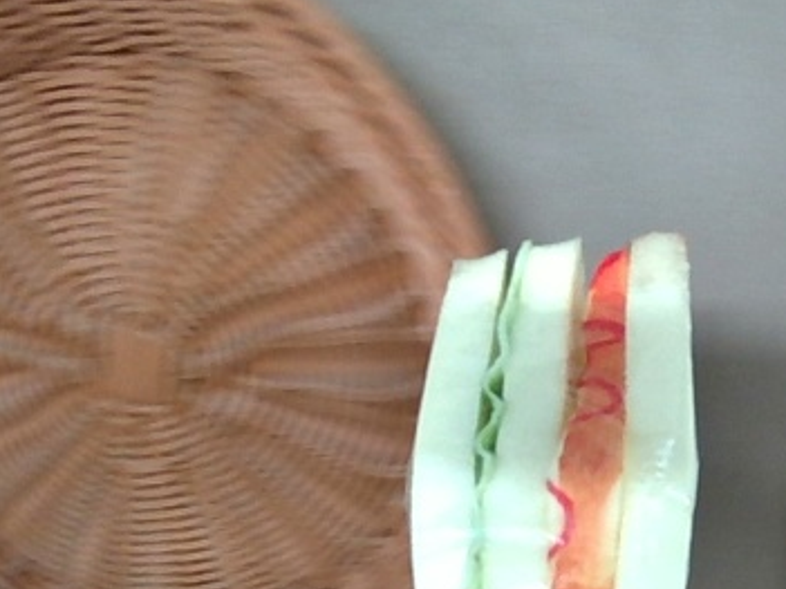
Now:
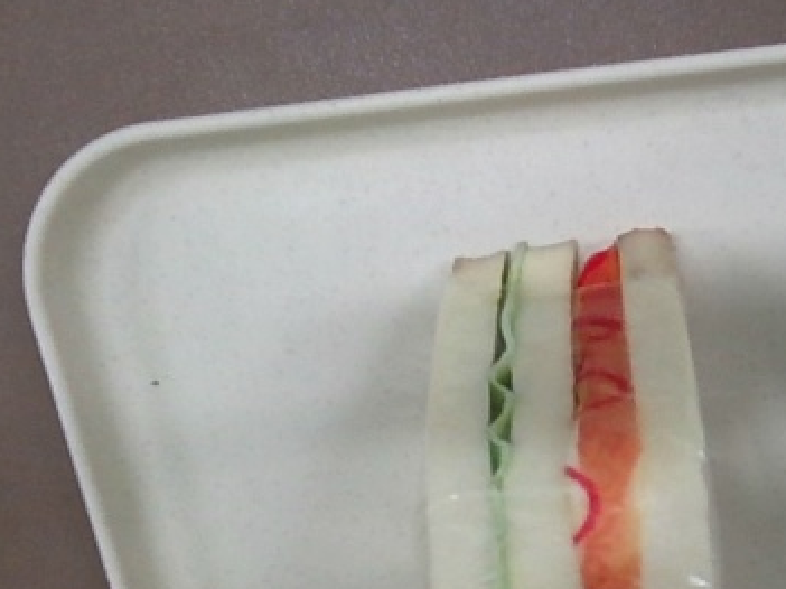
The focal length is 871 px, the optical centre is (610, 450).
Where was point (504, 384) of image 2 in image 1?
moved
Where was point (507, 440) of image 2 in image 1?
moved
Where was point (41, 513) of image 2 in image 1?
[783, 435]
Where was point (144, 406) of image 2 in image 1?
out of view
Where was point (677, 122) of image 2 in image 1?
out of view
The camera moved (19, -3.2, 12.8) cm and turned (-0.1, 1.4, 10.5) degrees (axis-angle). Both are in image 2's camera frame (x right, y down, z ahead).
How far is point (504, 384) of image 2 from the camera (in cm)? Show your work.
Match in image 1: it moved, so can't triangulate
Depth ≈ 15.7 cm
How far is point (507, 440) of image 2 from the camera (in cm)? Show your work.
Match in image 1: it moved, so can't triangulate
Depth ≈ 14.8 cm
